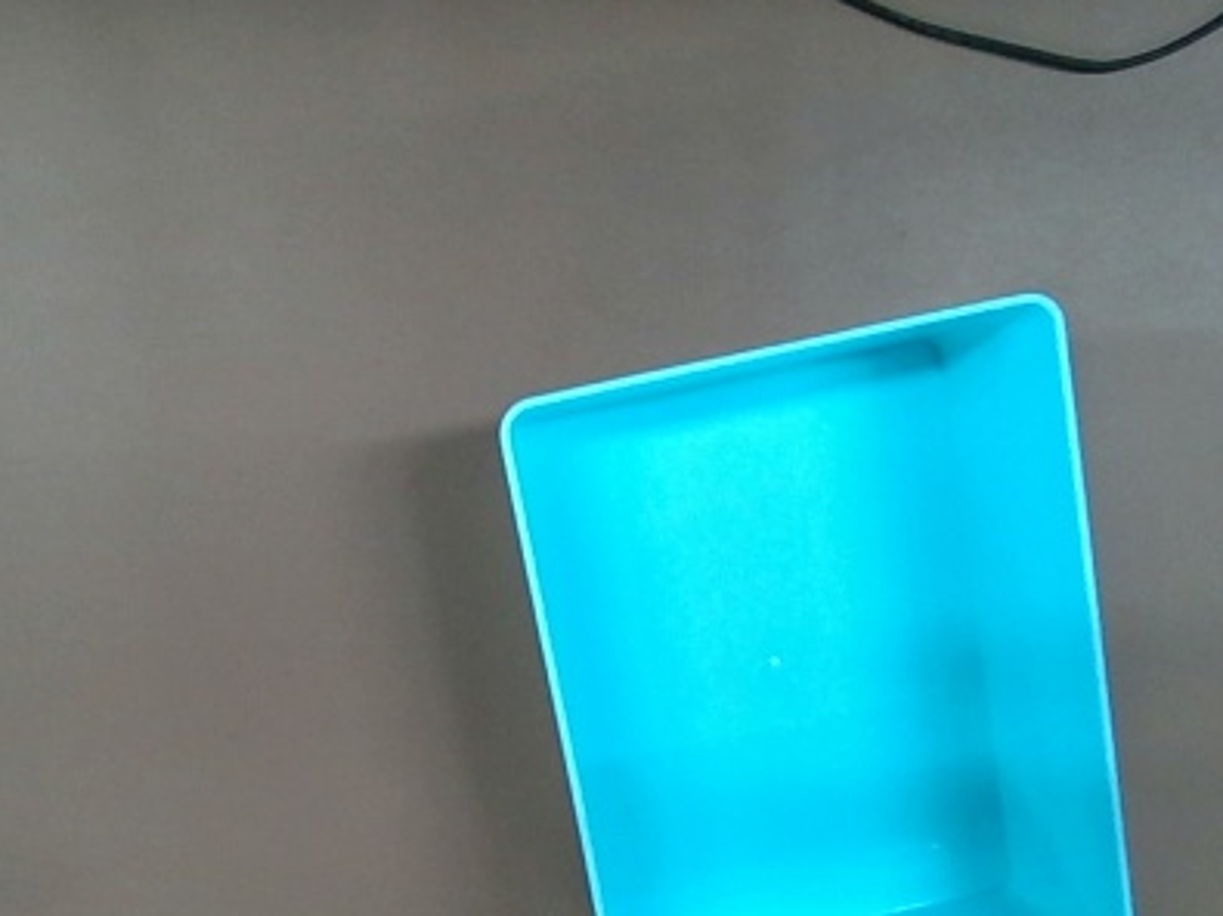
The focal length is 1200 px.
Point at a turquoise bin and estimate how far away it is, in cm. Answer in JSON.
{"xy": [812, 574], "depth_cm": 61.1}
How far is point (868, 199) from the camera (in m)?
0.583
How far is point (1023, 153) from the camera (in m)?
0.580
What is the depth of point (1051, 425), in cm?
52.0
